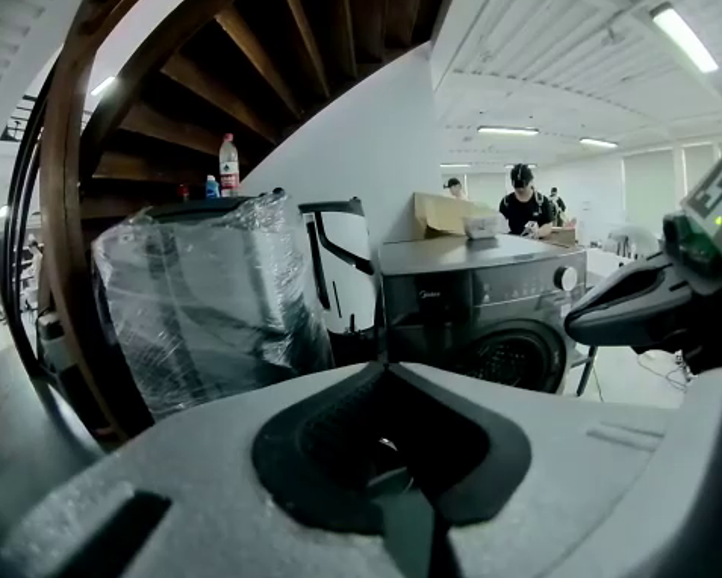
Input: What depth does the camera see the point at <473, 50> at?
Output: around 1382 mm
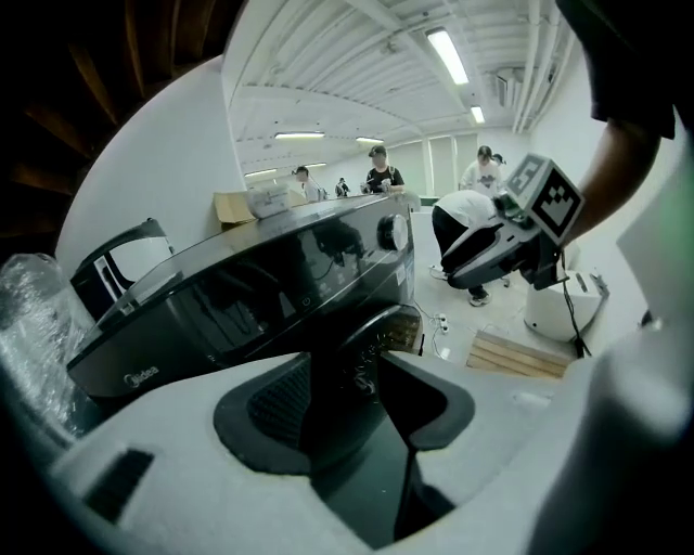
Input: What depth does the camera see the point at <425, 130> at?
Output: around 3936 mm
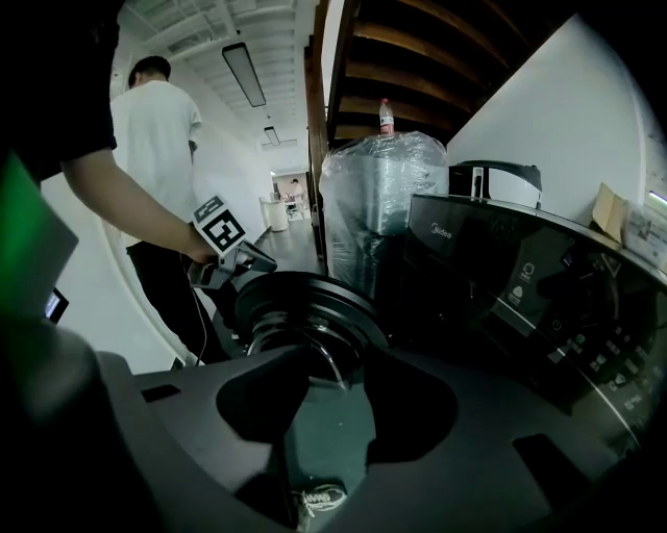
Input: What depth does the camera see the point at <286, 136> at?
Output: around 3106 mm
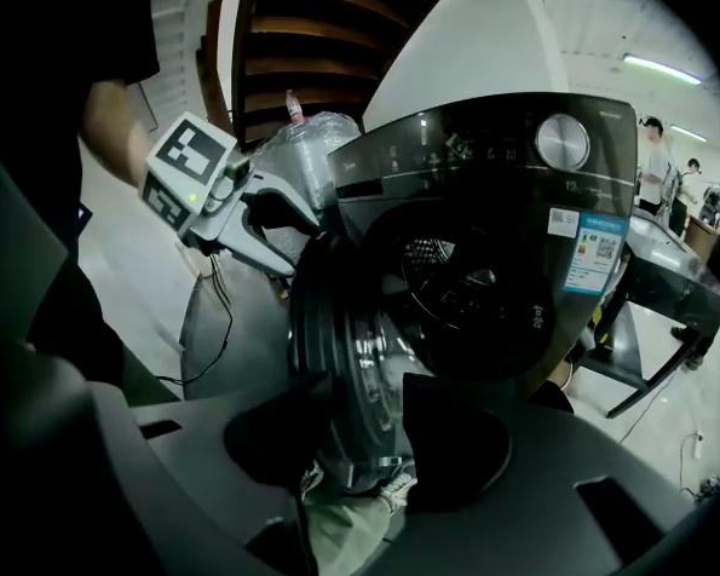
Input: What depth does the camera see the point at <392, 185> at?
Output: around 315 mm
